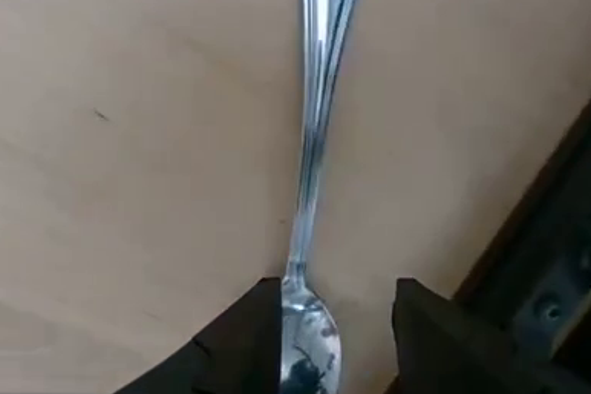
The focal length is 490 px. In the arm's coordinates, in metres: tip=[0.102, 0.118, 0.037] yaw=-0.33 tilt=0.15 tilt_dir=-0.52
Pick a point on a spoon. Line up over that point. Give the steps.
Spoon: pixel (313, 160)
Going straight down, the gripper lands at: (307, 216)
Gap right in the image ≈ 0.001 m
Gap up in the image ≈ 0.017 m
Image right, in the arm's axes = (cos(yaw), sin(yaw)) = (cos(-0.33), sin(-0.33)) = (0.946, -0.324)
Image up, in the arm's axes = (-sin(yaw), cos(yaw)) = (0.324, 0.946)
Move = gap right × image right + gap up × image up = 0.001 × (0.946, -0.324) + 0.017 × (0.324, 0.946) = (0.006, 0.016) m
Target = tip + move = (0.102, 0.118) + (0.006, 0.016) = (0.108, 0.134) m
Length of the move = √(0.006² + 0.016²) = 0.017 m
Lined up before moving (within 0.02 m)? 0.017 < 0.02, so yes
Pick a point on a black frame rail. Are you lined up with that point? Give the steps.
Black frame rail: pixel (579, 183)
Going straight down, the gripper lands at: (307, 216)
Gap right in the image ≈ 0.077 m
Gap up in the image ≈ 0.012 m
Image right, in the arm's axes = (cos(yaw), sin(yaw)) = (cos(-0.33), sin(-0.33)) = (0.946, -0.324)
Image up, in the arm's axes = (-sin(yaw), cos(yaw)) = (0.324, 0.946)
Move = gap right × image right + gap up × image up = 0.077 × (0.946, -0.324) + 0.012 × (0.324, 0.946) = (0.077, -0.014) m
Target = tip + move = (0.102, 0.118) + (0.077, -0.014) = (0.179, 0.104) m
Length of the move = √(0.077² + (-0.014)²) = 0.078 m
Lined up (within 0.02 m)? 0.078 ≥ 0.02, so no
